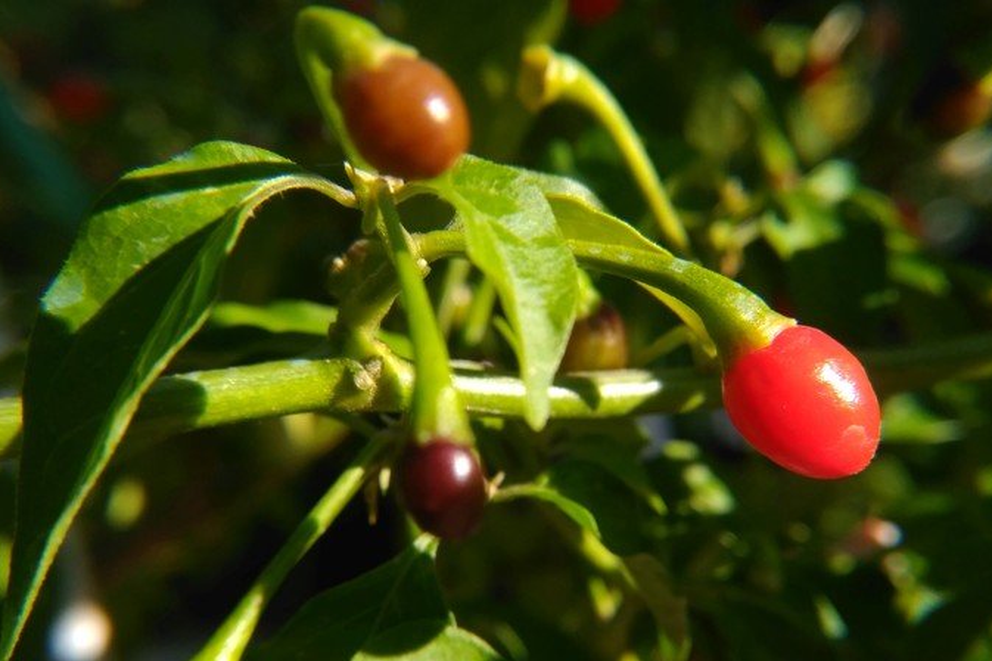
[INFO] the green stem @ (671, 278) tip-to-tip length (meters): 0.020
[INFO] the green leaf @ (123, 332) camera distance (meters): 0.088
